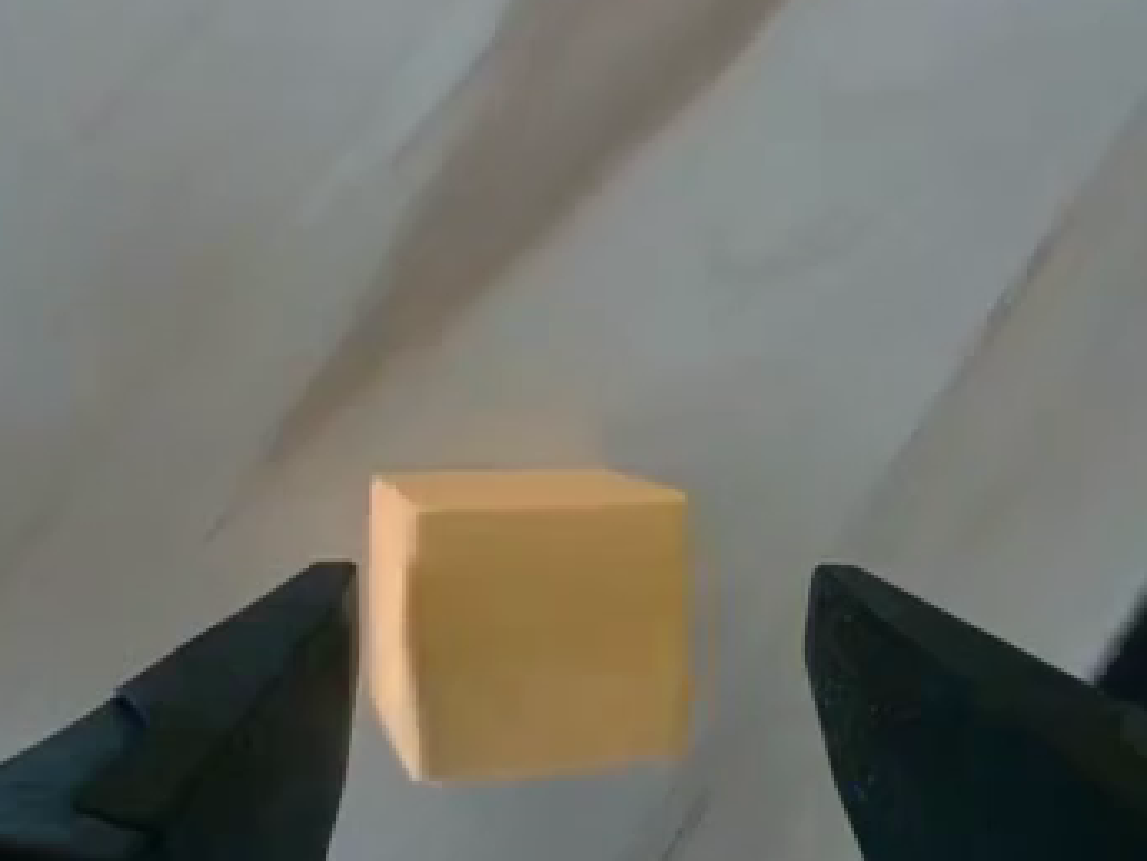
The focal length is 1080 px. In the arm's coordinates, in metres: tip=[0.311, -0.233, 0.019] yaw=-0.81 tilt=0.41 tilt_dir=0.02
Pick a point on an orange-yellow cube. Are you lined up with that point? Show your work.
Orange-yellow cube: pixel (530, 623)
Going straight down, the gripper lands at: (601, 619)
Offset right in the image ≈ -0.007 m
Offset up in the image ≈ 0.000 m
Image right, in the arm's axes = (cos(yaw), sin(yaw)) = (cos(-0.81), sin(-0.81)) = (0.689, -0.724)
Image up, in the arm's axes = (-sin(yaw), cos(yaw)) = (0.724, 0.689)
Move = offset right * image right + offset up * image up = -0.007 * (0.689, -0.724) + 0.000 * (0.724, 0.689) = (-0.005, 0.005) m
New position = tip + move = (0.311, -0.233) + (-0.005, 0.005) = (0.306, -0.228) m
Length of the move = sqrt((-0.005)^2 + 0.005^2) = 0.007 m
Lined up (within 0.02 m)? 0.007 < 0.02, so yes
